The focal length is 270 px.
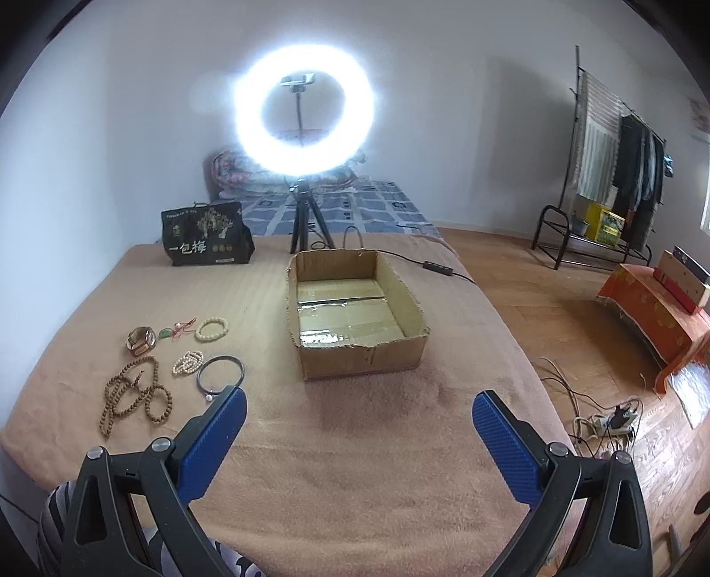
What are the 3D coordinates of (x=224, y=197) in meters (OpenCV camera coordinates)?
(-0.665, -0.559, 1.174)

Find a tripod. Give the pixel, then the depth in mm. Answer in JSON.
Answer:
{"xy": [301, 215], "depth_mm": 529}

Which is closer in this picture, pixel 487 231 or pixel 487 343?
pixel 487 343

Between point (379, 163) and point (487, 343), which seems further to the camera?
point (379, 163)

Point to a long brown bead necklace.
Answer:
(133,395)

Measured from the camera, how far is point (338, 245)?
68.8 cm

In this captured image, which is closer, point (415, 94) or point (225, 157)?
point (225, 157)

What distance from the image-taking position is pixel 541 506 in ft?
0.134

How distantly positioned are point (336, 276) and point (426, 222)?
0.560 metres

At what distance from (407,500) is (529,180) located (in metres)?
2.218

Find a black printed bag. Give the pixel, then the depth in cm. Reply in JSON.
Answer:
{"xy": [207, 240], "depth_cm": 56.1}

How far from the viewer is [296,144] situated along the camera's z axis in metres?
0.455

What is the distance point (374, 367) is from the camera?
339 millimetres

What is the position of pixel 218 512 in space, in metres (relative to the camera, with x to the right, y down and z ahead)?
(-0.138, 0.203, 0.188)

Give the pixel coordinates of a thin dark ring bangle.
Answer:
(221, 374)

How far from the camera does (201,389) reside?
1.014 ft

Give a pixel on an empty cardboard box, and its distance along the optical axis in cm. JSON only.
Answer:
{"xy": [355, 306], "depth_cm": 46.5}

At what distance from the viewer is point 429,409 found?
30.9 cm

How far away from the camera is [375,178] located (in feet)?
5.462

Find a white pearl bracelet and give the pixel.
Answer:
[189, 362]

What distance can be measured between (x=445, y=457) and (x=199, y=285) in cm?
54.6

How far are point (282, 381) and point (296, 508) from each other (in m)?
0.166

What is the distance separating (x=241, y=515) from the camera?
0.626ft
